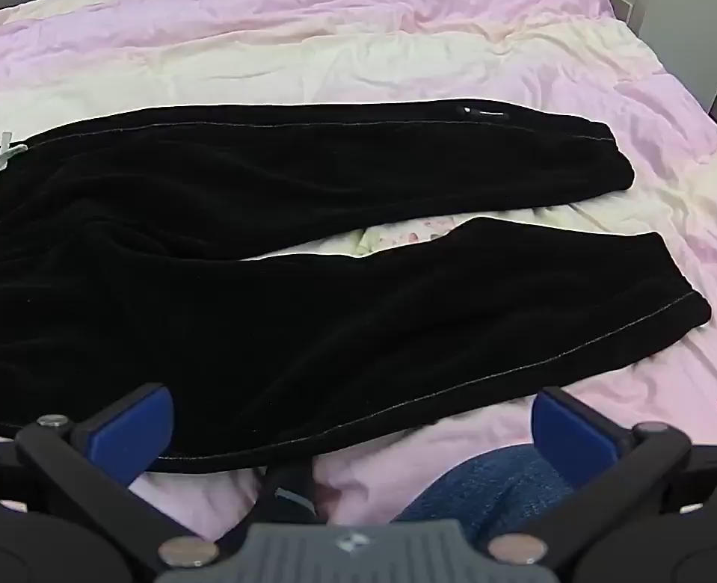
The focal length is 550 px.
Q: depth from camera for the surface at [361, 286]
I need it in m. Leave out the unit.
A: 0.498
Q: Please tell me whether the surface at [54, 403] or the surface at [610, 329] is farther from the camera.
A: surface at [610, 329]
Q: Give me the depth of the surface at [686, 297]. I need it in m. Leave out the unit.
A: 0.517
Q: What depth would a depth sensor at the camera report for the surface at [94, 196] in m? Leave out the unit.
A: 0.548
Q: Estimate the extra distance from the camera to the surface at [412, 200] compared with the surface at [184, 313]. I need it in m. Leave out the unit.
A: 0.123
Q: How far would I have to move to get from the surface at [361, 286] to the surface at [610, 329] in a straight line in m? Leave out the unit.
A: 0.243
